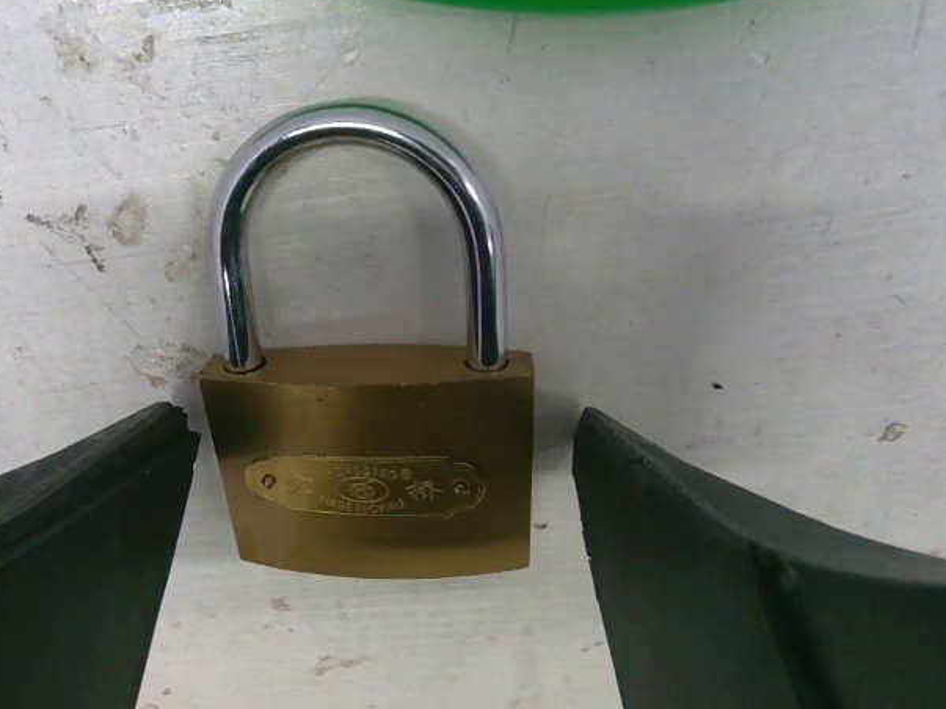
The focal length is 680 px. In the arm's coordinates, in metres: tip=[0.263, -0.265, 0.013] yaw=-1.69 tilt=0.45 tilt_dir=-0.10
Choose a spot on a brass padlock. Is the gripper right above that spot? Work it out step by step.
Brass padlock: pixel (372, 435)
Going straight down, the gripper lands at: (376, 417)
Error right in the image ≈ 0.001 m
Error up in the image ≈ 0.004 m
Image right, in the arm's axes = (cos(yaw), sin(yaw)) = (cos(-1.69), sin(-1.69)) = (-0.119, -0.993)
Image up, in the arm's axes = (-sin(yaw), cos(yaw)) = (0.993, -0.119)
Move = error right · image right + error up · image up = 0.001 · (-0.119, -0.993) + 0.004 · (0.993, -0.119) = (0.004, -0.001) m
New position = tip + move = (0.263, -0.265) + (0.004, -0.001) = (0.267, -0.266) m
Distance to move = √(0.004² + (-0.001)²) = 0.004 m
Lined up (within 0.02 m)? 0.004 < 0.02, so yes
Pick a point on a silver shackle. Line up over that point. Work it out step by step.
Silver shackle: pixel (341, 121)
Going straight down, the gripper lands at: (376, 417)
Error right in the image ≈ -0.006 m
Error up in the image ≈ 0.063 m
Image right, in the arm's axes = (cos(yaw), sin(yaw)) = (cos(-1.69), sin(-1.69)) = (-0.119, -0.993)
Image up, in the arm's axes = (-sin(yaw), cos(yaw)) = (0.993, -0.119)
Move = error right · image right + error up · image up = -0.006 · (-0.119, -0.993) + 0.063 · (0.993, -0.119) = (0.063, -0.002) m
New position = tip + move = (0.263, -0.265) + (0.063, -0.002) = (0.326, -0.267) m
Distance to move = √(0.063² + (-0.002)²) = 0.063 m
Lined up before moving (within 0.02 m)? 0.063 ≥ 0.02, so no
